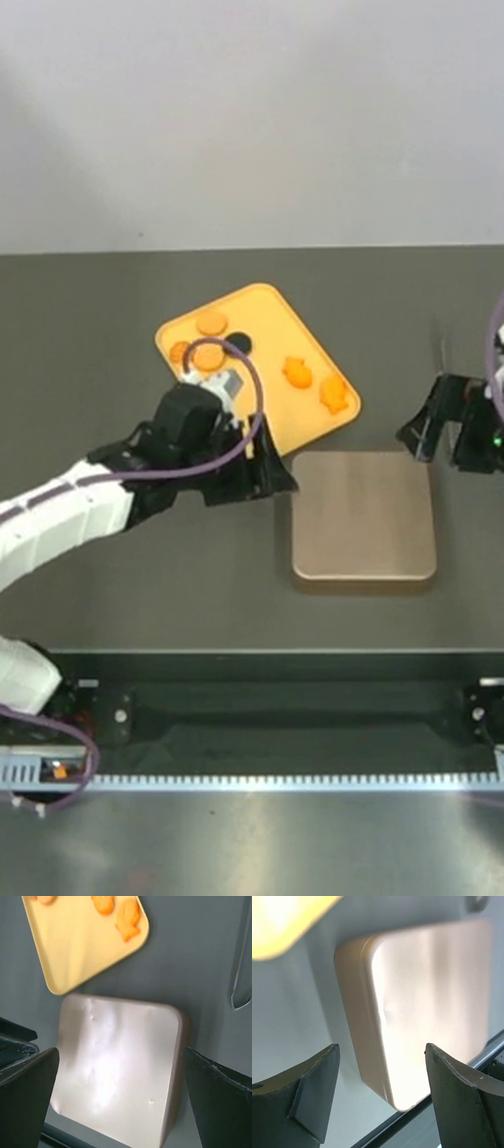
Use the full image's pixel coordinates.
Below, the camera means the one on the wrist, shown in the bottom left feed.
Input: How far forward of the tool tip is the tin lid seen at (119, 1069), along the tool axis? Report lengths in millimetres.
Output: 44
